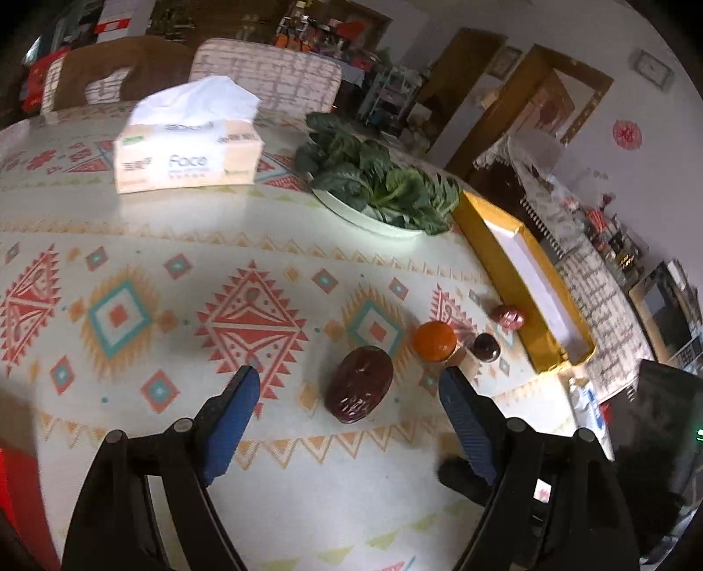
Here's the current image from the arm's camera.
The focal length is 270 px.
In this image, the depth of the spot at 175,327 is roughly 13.4cm.
From the lens, the spot at 204,243 is about 17.6cm away.
Measured from the camera, the spot at 357,384 is 14.0cm away.
Measured from the camera, the spot at 409,278 is 25.3cm away.
